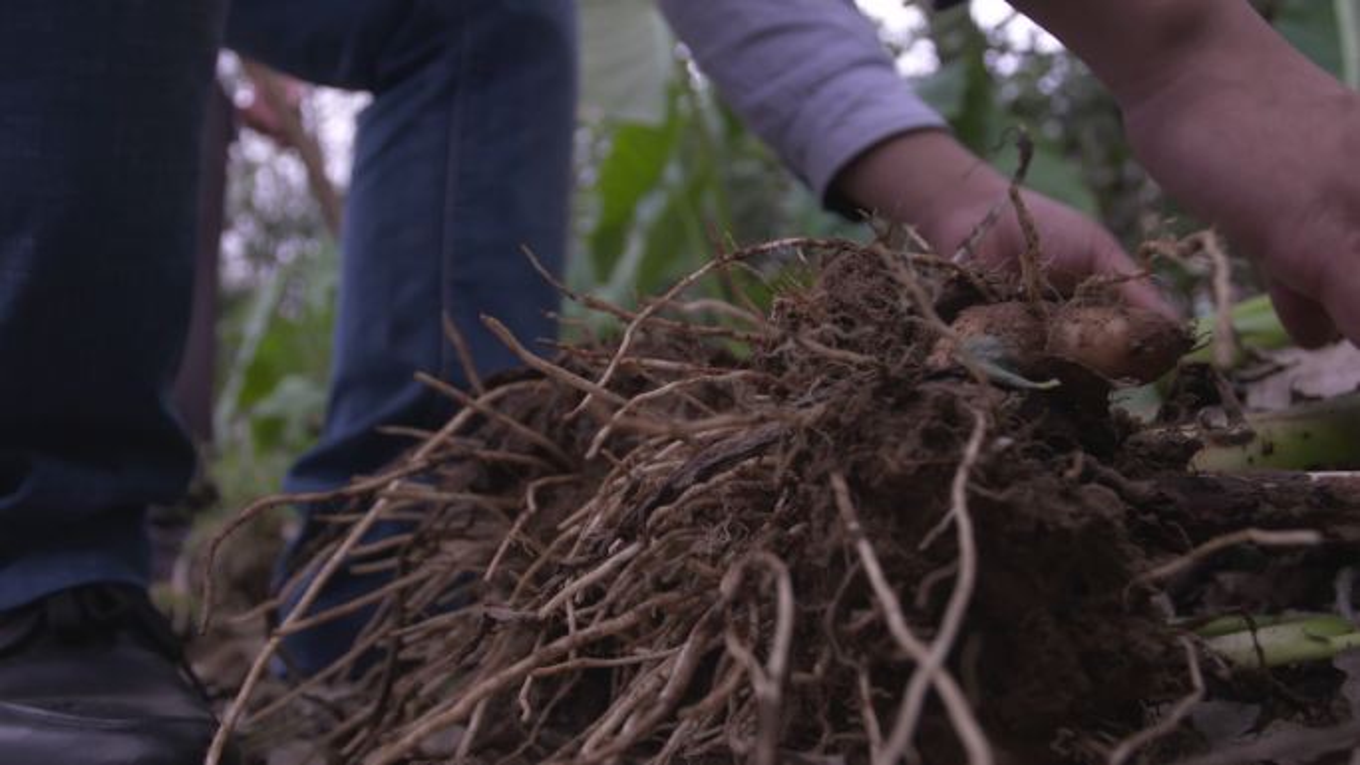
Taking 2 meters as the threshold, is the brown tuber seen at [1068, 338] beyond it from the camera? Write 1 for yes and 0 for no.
0
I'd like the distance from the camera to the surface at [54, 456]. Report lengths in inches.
37.0
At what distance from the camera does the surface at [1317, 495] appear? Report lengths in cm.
80.5
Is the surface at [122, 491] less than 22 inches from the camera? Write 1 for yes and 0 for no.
0
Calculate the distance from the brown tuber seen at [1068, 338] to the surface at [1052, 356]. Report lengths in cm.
1.5
